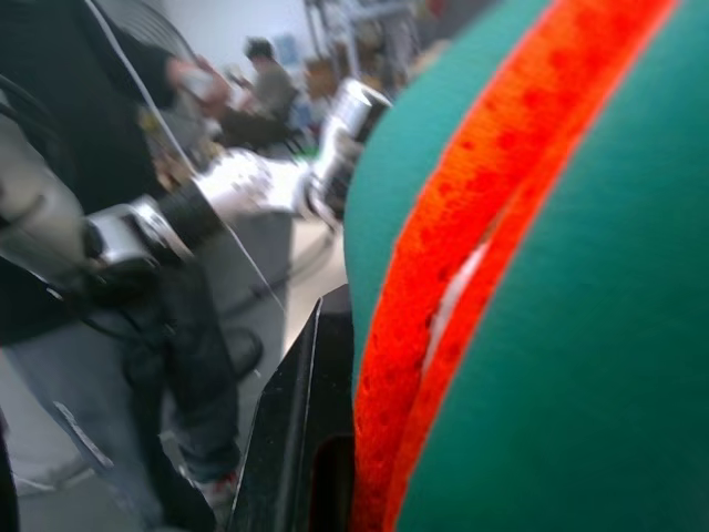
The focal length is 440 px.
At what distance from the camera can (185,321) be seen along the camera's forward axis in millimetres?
776

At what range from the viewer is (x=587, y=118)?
49 millimetres

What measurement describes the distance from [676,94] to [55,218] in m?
0.391

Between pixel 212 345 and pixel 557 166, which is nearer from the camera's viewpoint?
pixel 557 166

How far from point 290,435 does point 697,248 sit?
0.053 meters

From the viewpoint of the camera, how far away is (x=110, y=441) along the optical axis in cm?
72.3

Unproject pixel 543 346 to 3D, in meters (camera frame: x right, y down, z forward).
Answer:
(0.022, 0.009, 0.049)

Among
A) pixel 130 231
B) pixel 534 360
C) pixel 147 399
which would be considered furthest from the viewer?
pixel 147 399

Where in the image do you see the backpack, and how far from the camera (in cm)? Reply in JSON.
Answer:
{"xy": [553, 277], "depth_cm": 4.9}

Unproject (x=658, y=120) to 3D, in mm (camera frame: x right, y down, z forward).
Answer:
(33, -15, 46)

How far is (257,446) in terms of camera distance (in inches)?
2.44

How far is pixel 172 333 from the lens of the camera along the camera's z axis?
29.98 inches

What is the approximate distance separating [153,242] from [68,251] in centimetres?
6.5

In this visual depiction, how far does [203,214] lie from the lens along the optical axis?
39.7cm

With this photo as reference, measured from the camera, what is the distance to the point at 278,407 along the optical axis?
64 mm

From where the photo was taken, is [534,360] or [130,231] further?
[130,231]

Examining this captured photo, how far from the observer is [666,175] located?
0.045 metres

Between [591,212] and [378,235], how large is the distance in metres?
0.026
